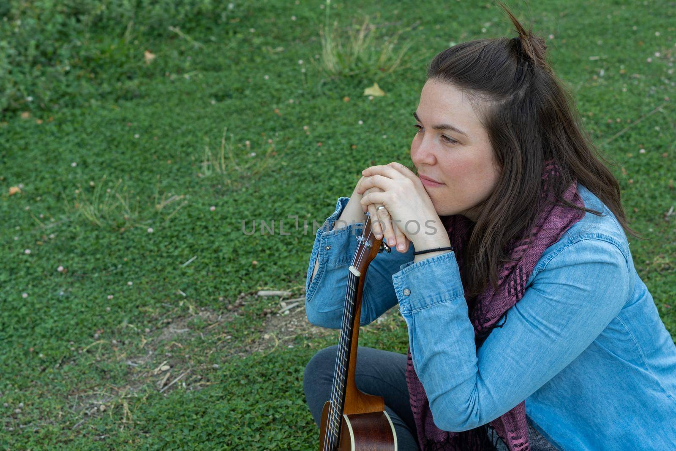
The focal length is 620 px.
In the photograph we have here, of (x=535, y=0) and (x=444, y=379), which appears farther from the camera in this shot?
(x=535, y=0)

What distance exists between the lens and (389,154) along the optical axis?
15.4ft

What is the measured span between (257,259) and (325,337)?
0.81 metres

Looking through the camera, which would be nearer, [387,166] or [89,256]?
[387,166]

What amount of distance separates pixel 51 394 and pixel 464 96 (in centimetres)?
262

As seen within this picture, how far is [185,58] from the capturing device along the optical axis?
6.09 meters

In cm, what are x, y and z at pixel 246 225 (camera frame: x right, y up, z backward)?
(-62, 0, -416)

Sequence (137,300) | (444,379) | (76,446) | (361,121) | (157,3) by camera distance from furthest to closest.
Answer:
(157,3) > (361,121) > (137,300) > (76,446) > (444,379)

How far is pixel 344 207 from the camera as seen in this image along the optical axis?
7.66 feet

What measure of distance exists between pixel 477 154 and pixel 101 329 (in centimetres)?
261

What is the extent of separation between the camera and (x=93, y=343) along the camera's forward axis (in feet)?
11.4

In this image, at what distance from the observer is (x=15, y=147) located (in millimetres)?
5113

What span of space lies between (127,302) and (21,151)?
2.20m

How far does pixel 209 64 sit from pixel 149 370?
355 centimetres

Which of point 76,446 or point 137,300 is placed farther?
point 137,300

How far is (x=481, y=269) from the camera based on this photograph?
1884 mm

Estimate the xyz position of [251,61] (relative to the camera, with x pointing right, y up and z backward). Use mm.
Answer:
(-845, 1596, -6031)

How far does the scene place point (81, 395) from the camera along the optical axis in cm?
316

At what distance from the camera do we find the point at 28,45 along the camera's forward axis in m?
5.89

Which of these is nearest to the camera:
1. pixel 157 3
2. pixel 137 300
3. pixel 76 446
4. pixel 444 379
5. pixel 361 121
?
pixel 444 379

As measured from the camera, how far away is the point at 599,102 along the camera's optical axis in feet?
16.9

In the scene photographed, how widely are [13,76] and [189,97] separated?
5.42 ft

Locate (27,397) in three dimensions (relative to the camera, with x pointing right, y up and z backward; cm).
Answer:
(-158, -87, -315)
